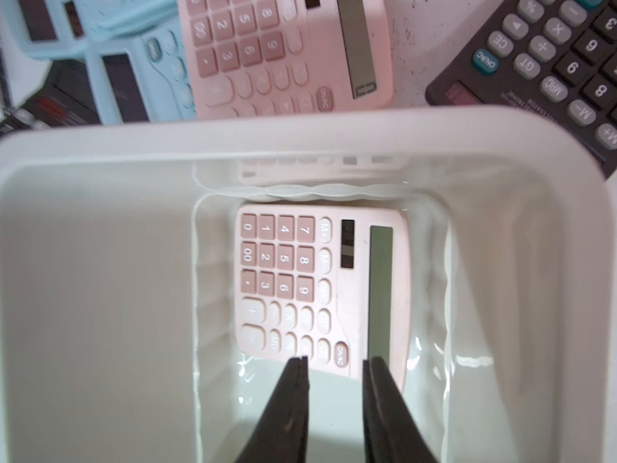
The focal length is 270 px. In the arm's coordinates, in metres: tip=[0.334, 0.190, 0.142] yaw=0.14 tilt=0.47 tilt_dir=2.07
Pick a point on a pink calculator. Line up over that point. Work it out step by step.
Pink calculator: pixel (301, 287)
Where the gripper would land: (366, 293)
Error right in the picture ≈ -0.049 m
Error up in the picture ≈ -0.001 m
Picture right, in the arm's axes = (cos(yaw), sin(yaw)) = (cos(0.14), sin(0.14)) = (0.990, 0.140)
Picture up, in the arm's axes = (-sin(yaw), cos(yaw)) = (-0.140, 0.990)
Move = error right * picture right + error up * picture up = -0.049 * (0.990, 0.140) + (-0.001) * (-0.140, 0.990) = (-0.048, -0.008) m
Goal = tip + move = (0.334, 0.190) + (-0.048, -0.008) = (0.286, 0.182) m
Length of the move = sqrt((-0.048)^2 + (-0.008)^2) = 0.049 m
Lined up to begin with (within 0.02 m)? 0.049 >= 0.02, so no
